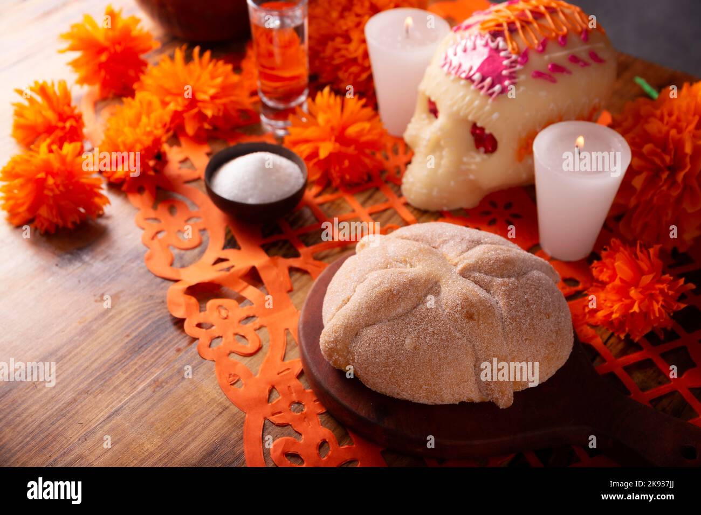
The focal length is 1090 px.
(1) the white candle seen at column 576, row 184 how wide
(in centimetres) Number only.
Solution: 5.0
(2) the small dark bowl how wide
(in centimetres) Number only.
Solution: 6.4
(3) the sugar-coated bread how wide
(in centimetres) Number only.
Solution: 13.3
(4) the depth at the orange marigold flower seen at column 200, row 92 in centimetres? Number only.
Solution: 76.0
